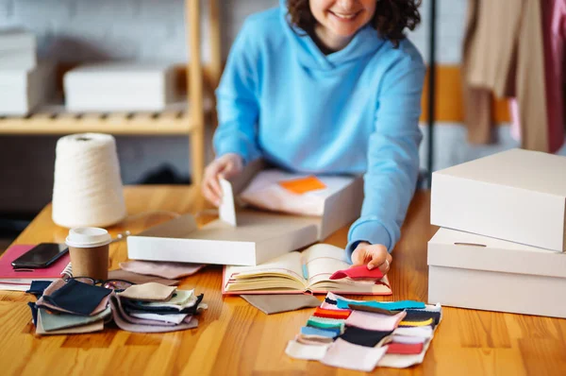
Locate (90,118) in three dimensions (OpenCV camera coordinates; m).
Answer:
(-0.67, -0.24, 2.73)

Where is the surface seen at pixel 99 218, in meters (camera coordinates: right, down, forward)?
(-0.38, 0.06, 1.61)

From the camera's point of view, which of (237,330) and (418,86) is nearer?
(237,330)

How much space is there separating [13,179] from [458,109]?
1851 mm

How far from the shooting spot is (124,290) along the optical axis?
1254mm

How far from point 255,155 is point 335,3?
444 mm

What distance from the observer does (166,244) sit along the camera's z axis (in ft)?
4.66

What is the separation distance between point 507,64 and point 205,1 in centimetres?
116

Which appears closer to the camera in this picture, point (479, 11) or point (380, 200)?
point (380, 200)

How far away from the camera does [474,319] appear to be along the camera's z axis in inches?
48.8

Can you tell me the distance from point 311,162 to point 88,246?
73 centimetres

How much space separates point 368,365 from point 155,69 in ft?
6.23

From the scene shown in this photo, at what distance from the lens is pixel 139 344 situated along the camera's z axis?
1.16 meters

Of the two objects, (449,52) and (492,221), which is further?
(449,52)

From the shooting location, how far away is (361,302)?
49.4 inches

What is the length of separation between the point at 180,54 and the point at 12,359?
209cm

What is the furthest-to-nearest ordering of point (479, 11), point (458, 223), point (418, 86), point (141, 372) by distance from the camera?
point (479, 11)
point (418, 86)
point (458, 223)
point (141, 372)

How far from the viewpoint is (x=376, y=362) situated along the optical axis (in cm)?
109

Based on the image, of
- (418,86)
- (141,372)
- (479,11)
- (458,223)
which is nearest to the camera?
(141,372)

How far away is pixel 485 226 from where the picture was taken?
50.2 inches

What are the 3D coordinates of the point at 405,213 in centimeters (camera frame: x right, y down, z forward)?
(25, 5, 158)

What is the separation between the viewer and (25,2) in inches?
119

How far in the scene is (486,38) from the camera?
263 cm
